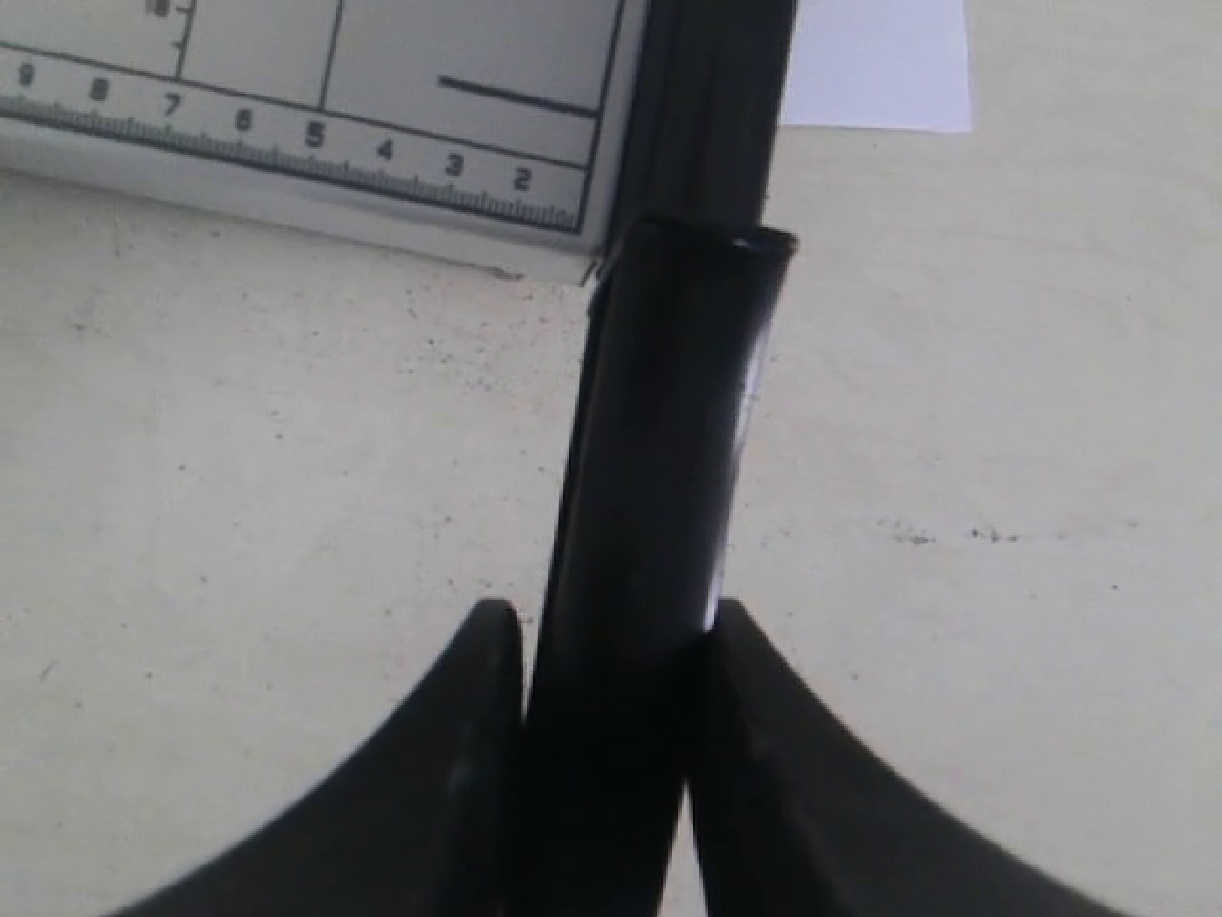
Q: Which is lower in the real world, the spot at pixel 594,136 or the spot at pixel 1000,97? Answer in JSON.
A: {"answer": "spot at pixel 1000,97"}
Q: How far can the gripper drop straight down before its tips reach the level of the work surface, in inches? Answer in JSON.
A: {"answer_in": 2.2}
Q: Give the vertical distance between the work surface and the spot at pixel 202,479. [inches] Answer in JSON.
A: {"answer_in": 0.0}
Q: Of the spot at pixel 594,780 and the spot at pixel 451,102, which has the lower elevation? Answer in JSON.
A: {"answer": "spot at pixel 451,102"}
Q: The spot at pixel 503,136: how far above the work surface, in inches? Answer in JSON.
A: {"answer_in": 1.5}
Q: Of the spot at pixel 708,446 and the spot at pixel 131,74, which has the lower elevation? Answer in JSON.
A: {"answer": "spot at pixel 131,74"}
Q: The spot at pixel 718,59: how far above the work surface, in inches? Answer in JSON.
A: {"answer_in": 2.7}
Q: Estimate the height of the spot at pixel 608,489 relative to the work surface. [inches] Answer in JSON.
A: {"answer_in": 2.9}
